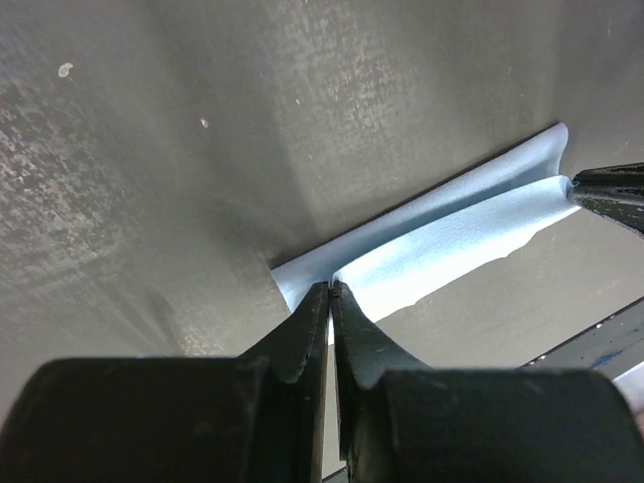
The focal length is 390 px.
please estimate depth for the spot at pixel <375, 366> ~2.9 inches.
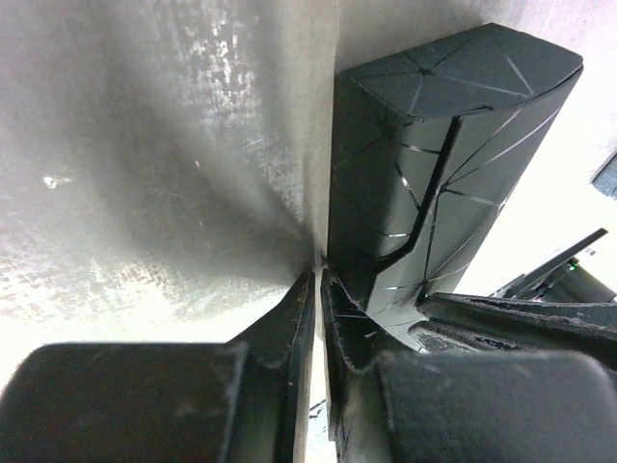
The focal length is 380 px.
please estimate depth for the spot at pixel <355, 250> ~4.8 inches.
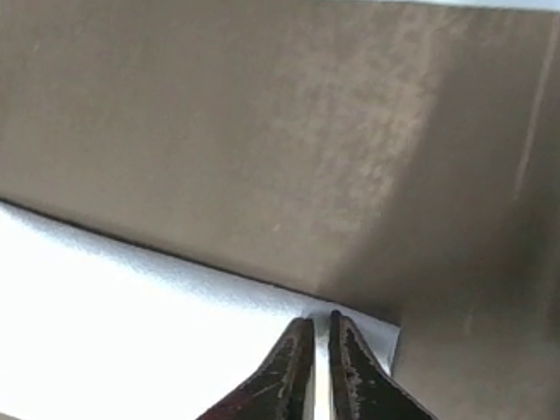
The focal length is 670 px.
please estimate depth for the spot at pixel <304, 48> ~5.2 inches.
